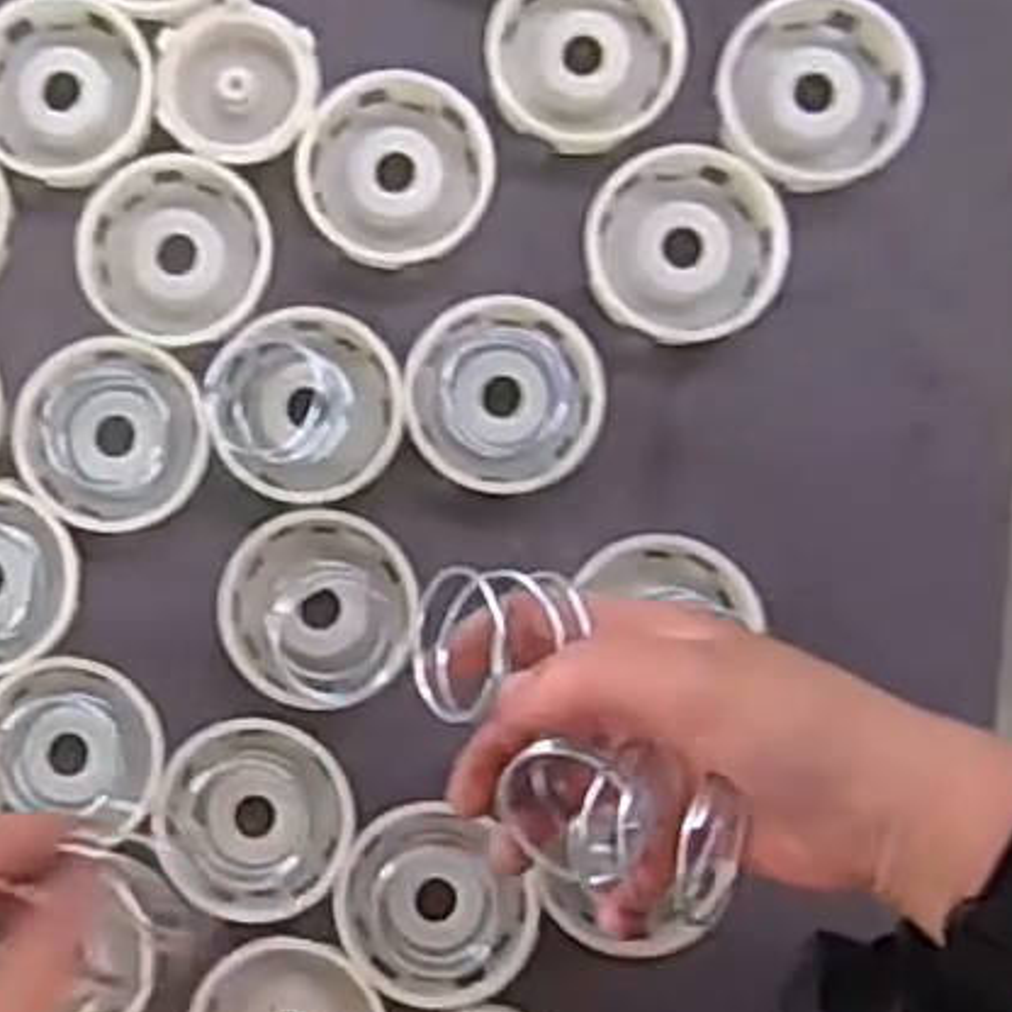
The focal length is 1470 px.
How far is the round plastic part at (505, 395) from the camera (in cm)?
47.8
